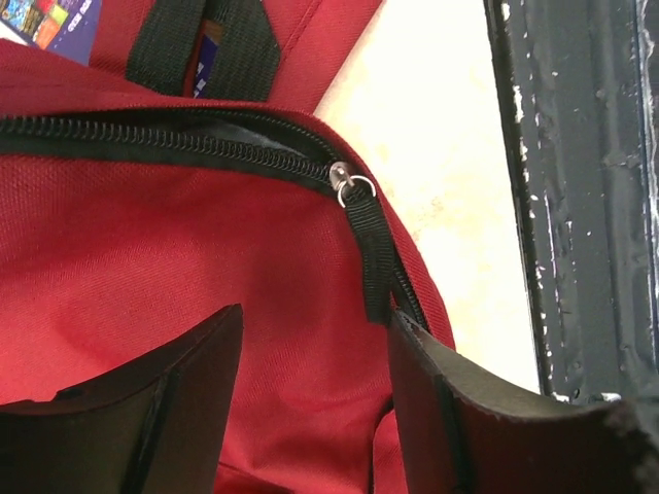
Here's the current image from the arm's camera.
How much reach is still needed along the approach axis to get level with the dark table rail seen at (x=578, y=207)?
7.7 cm
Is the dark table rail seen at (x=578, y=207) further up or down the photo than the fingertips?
up
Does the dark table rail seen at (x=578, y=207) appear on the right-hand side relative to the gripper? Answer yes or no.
yes
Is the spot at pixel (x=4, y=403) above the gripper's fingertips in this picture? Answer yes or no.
no
